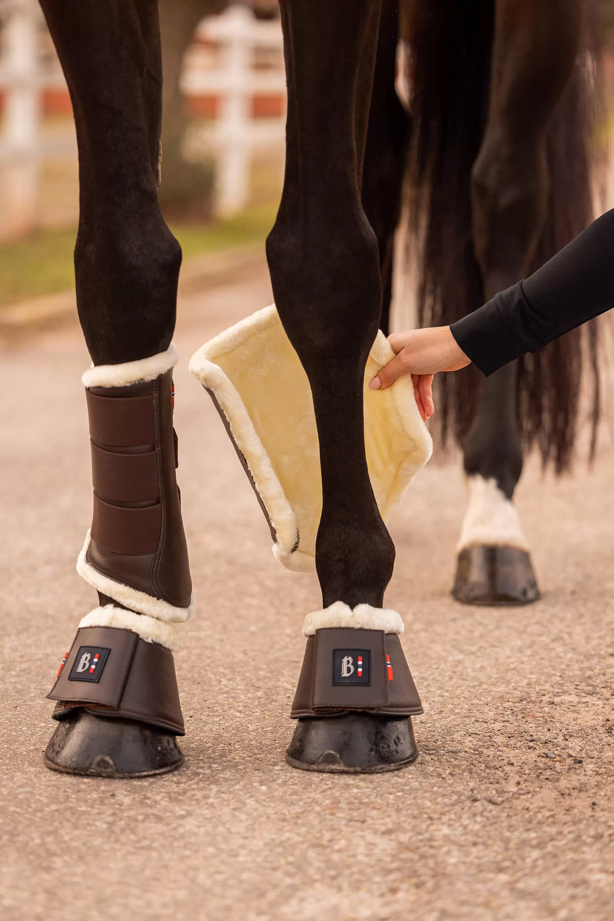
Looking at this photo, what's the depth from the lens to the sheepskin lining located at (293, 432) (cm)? Roughly 178.5 cm.
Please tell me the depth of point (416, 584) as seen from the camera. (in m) Roughly 2.256 m.
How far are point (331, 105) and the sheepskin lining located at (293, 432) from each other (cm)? Roughly 34.7 cm.
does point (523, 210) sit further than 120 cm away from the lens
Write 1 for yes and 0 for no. 1
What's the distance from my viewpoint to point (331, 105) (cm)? Roughly 158.9 cm.
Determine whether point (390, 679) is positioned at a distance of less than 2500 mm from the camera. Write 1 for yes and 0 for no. 1
